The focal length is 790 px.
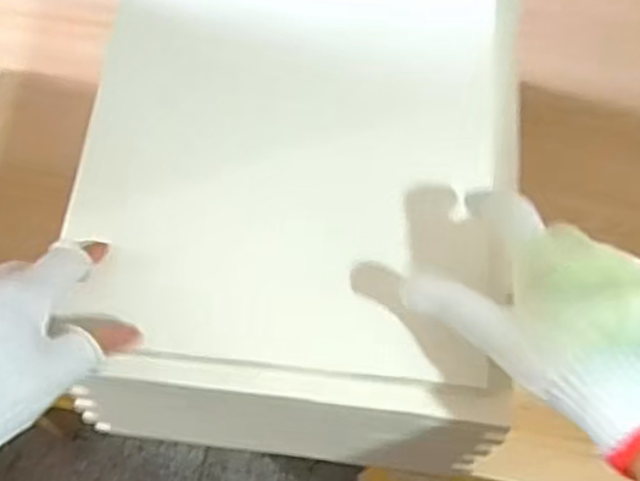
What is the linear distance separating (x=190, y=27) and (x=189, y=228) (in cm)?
15.4

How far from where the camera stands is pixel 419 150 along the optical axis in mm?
533

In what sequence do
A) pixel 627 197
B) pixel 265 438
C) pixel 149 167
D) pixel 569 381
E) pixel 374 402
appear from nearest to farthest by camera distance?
pixel 569 381
pixel 374 402
pixel 149 167
pixel 265 438
pixel 627 197

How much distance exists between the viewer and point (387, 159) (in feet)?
1.737

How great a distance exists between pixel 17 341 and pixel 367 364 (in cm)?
19.5

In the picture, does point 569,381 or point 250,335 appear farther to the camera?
point 250,335

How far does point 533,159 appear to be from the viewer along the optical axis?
0.732 meters

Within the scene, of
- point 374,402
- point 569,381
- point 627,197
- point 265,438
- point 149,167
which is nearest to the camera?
point 569,381

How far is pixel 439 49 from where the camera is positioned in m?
0.576

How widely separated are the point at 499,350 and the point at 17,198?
0.427 m

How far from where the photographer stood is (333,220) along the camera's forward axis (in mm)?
504

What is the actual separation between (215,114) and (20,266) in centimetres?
17.5

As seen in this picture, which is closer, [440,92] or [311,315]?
[311,315]

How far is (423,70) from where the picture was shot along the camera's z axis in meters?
0.568

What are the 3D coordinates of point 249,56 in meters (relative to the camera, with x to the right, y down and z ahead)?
(-0.050, -0.125, 0.565)

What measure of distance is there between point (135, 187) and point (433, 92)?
0.210m

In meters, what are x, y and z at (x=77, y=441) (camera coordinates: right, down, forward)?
(-0.420, 0.345, 1.316)

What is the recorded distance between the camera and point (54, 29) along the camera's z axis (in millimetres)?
723

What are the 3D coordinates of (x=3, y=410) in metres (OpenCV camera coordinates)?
(-0.150, 0.080, 0.360)

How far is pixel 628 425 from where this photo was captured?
35.2 centimetres

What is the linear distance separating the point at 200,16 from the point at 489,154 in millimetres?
221

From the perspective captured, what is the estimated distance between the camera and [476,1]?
0.592 m

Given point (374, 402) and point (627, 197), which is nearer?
point (374, 402)
